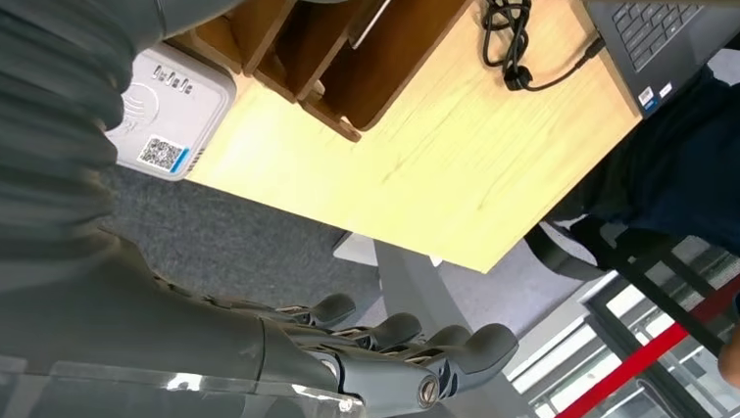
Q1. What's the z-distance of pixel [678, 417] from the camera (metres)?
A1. 2.34 m.

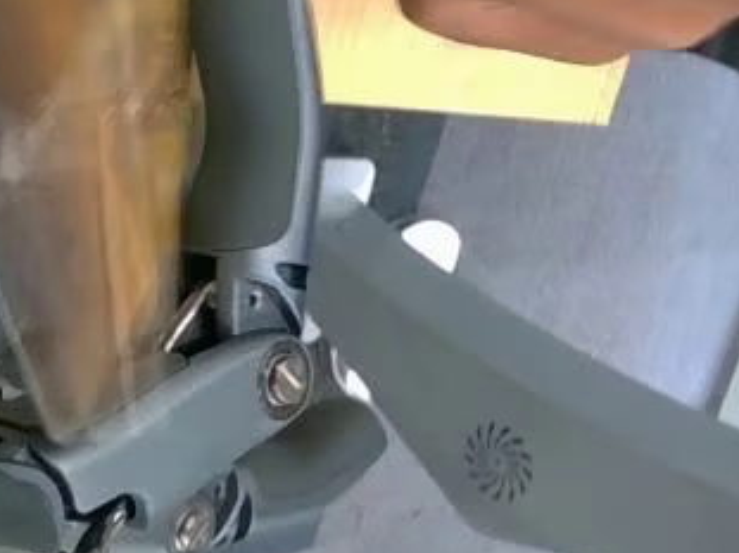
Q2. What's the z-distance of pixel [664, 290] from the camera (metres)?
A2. 2.55 m.

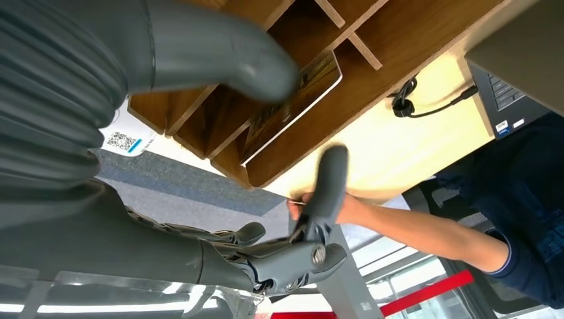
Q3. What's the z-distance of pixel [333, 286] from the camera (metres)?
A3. 1.09 m.

